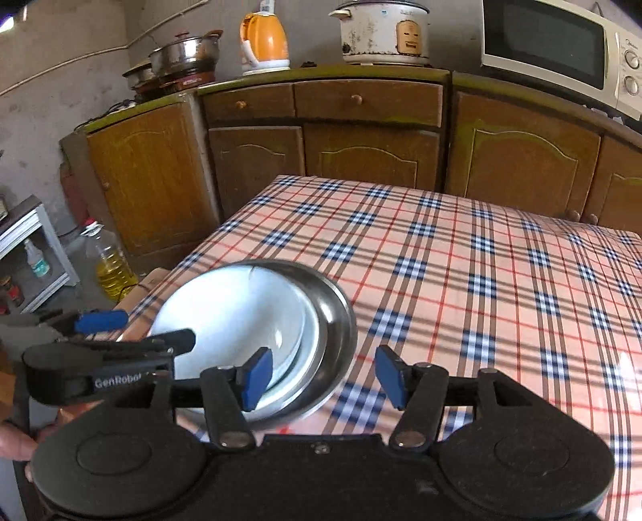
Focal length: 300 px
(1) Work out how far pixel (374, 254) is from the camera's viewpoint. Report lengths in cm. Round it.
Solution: Around 40 cm.
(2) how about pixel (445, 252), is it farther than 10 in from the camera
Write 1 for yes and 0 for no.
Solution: 1
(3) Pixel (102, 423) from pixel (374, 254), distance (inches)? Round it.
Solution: Roughly 15 in.
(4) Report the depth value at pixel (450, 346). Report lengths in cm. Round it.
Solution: Depth: 28 cm.
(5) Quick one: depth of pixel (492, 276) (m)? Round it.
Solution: 0.35 m or so.
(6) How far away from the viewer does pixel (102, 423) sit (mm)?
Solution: Around 51 mm.
